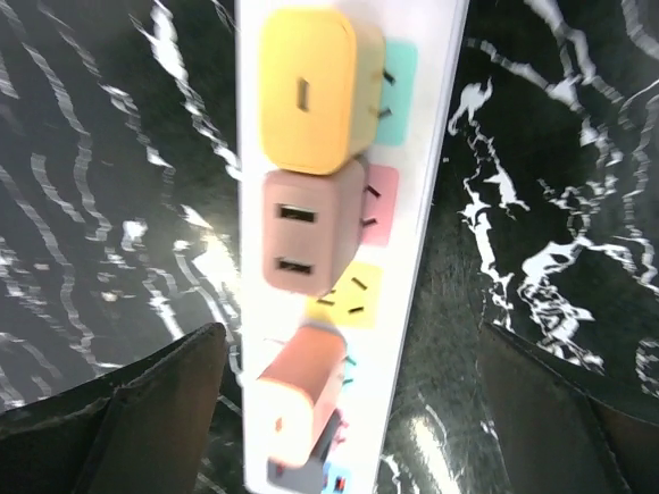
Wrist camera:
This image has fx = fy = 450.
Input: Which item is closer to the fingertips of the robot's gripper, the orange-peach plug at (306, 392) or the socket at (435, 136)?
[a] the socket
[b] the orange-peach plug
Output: b
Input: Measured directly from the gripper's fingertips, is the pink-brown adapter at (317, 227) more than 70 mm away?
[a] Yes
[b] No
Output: b
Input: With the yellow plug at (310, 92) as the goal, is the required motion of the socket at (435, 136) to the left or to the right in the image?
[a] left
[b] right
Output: a
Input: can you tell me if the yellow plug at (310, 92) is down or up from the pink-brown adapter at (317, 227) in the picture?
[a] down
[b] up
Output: b
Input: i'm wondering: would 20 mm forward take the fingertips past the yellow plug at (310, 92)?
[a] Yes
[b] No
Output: b
